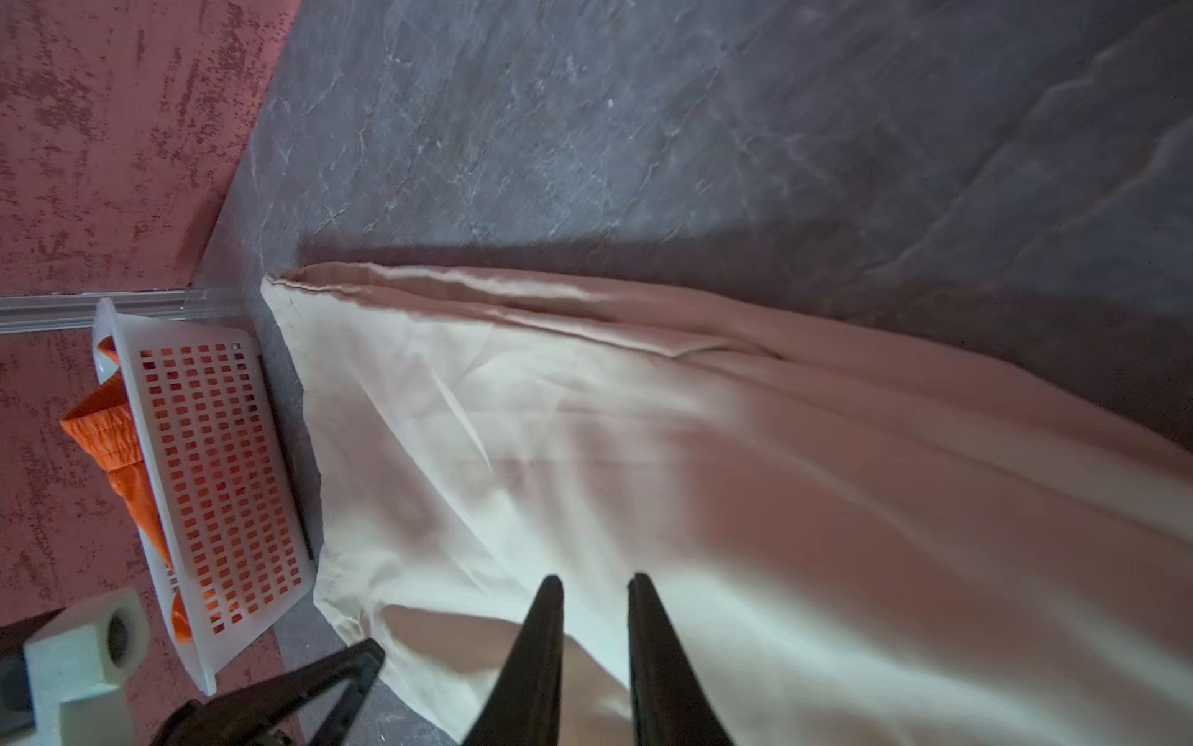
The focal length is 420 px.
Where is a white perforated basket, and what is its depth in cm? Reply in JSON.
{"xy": [214, 477], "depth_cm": 40.0}
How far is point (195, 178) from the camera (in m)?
0.454
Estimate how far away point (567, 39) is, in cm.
16.7
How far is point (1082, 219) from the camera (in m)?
0.095
